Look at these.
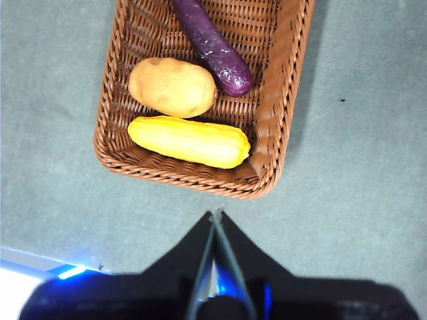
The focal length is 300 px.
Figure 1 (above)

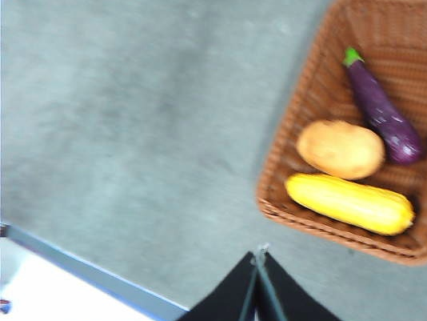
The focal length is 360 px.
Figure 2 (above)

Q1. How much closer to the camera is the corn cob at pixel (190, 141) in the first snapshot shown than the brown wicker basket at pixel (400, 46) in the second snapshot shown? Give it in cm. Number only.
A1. 13.8

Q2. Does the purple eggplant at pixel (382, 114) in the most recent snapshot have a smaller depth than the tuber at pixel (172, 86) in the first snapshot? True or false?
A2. false

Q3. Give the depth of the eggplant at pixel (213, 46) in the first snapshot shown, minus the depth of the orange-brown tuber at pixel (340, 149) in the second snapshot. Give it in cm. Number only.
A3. -6.2

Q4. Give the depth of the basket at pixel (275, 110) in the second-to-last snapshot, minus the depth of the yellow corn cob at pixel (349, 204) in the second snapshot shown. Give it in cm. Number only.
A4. -6.7

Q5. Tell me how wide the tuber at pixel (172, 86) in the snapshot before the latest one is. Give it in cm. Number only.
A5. 5.6

